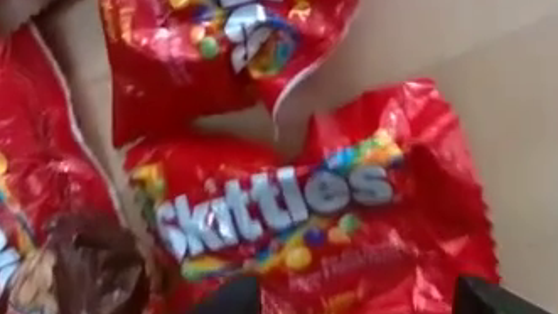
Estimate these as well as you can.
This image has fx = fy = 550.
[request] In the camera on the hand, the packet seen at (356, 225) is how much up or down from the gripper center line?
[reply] That's 1.2cm up, gripper frame.
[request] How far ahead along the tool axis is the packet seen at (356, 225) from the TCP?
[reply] 1.2cm ahead.
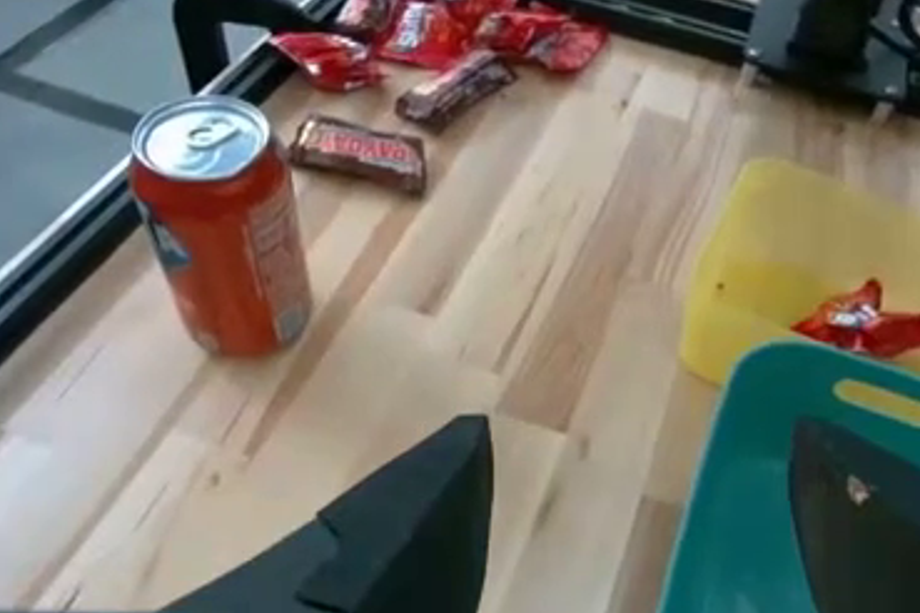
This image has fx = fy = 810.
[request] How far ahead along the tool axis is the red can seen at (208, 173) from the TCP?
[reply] 23.2cm ahead.
